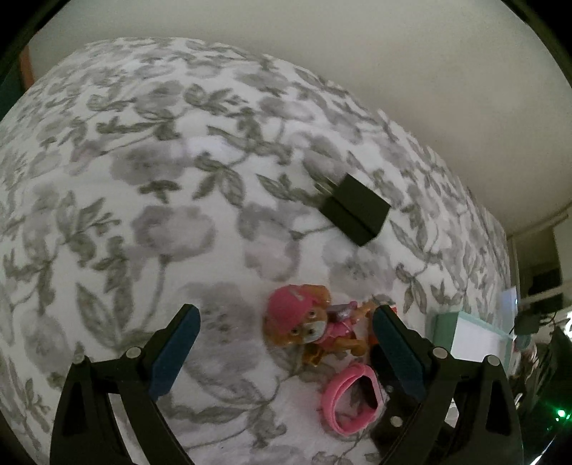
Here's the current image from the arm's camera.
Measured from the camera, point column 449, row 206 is 10.8 inches away.
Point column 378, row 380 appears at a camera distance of 6.1 inches.
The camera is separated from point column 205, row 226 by 6.2 inches.
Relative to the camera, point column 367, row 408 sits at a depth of 5.7 inches.
